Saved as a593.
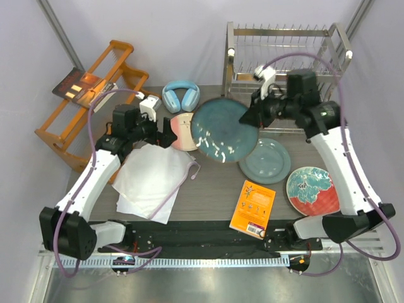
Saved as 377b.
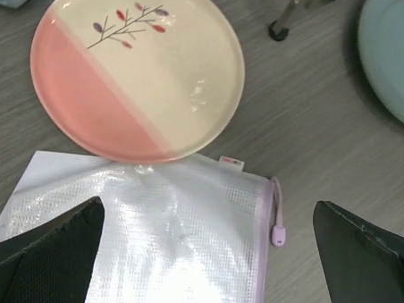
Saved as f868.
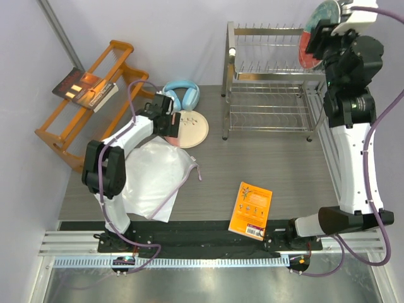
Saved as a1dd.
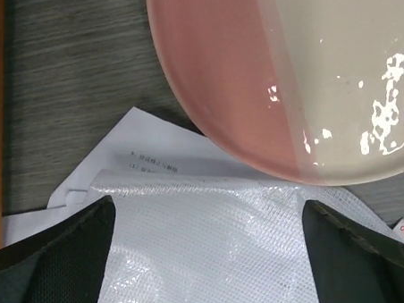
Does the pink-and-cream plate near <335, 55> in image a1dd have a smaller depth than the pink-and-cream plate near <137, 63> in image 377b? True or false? true
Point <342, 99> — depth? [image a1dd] 0.206 m
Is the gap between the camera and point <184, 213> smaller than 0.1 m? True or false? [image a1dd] false
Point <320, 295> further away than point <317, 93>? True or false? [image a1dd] false
